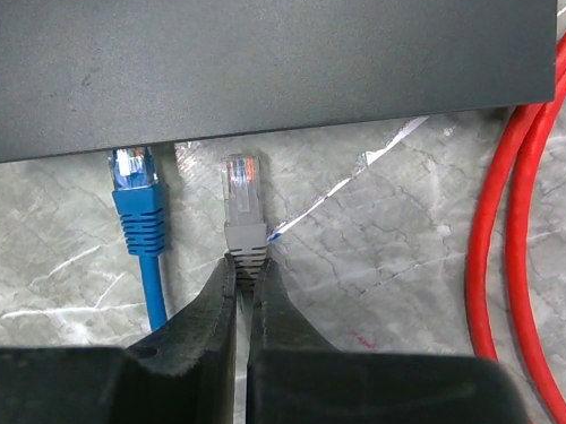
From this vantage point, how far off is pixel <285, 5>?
About 10.9 cm.
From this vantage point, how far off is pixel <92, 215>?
About 15.1 cm.
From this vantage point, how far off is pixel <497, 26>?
About 10.9 cm.
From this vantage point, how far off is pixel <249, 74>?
About 11.2 cm.
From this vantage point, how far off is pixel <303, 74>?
About 11.2 cm.
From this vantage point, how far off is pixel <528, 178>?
About 13.1 cm.
